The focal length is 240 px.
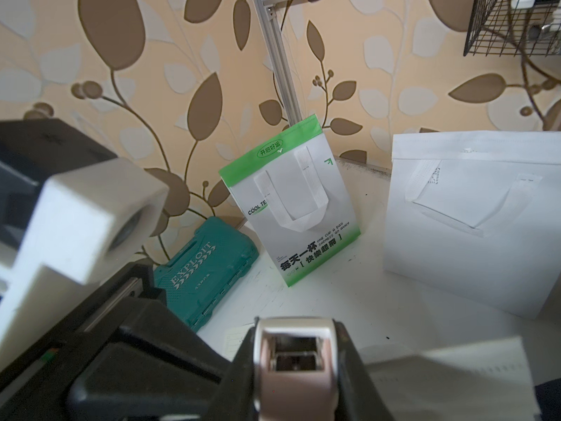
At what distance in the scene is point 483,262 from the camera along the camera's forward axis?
0.358m

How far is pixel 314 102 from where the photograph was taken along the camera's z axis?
0.681 m

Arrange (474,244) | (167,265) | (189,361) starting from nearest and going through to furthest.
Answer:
(189,361), (474,244), (167,265)

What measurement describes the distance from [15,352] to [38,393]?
0.75 inches

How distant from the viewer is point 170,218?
0.613m

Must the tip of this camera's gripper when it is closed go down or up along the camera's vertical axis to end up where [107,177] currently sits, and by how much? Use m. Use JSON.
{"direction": "up", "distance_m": 0.060}

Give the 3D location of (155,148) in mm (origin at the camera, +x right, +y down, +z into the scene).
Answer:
(-275, -129, 534)

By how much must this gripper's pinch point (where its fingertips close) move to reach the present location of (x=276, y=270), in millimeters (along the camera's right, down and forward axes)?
(-14, 83, 467)

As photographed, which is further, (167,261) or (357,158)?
(357,158)

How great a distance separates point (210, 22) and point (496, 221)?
65.4 cm

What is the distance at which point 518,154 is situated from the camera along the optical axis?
0.968 ft

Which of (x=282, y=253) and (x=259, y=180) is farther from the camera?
(x=282, y=253)

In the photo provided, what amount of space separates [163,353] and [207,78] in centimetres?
58.0

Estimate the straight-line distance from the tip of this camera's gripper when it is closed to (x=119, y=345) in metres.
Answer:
0.083

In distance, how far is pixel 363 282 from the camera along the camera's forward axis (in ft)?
1.557

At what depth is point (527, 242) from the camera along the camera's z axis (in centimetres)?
31.1

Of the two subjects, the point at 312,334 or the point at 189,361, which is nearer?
the point at 312,334

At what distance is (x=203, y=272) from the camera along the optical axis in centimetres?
56.0

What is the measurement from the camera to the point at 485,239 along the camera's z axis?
34.4 cm

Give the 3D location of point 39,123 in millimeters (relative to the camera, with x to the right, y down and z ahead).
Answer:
(-87, -29, 89)

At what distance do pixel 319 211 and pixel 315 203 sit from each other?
0.018 m

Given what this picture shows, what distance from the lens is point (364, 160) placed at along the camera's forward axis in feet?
2.288

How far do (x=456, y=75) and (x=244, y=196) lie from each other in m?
0.445

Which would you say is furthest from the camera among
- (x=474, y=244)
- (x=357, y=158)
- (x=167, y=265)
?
(x=357, y=158)

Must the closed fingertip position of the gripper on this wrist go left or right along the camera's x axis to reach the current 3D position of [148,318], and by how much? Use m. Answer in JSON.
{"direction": "left", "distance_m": 0.075}

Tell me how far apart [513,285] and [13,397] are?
518 millimetres

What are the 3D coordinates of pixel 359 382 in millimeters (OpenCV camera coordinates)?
(23, 46, 68)
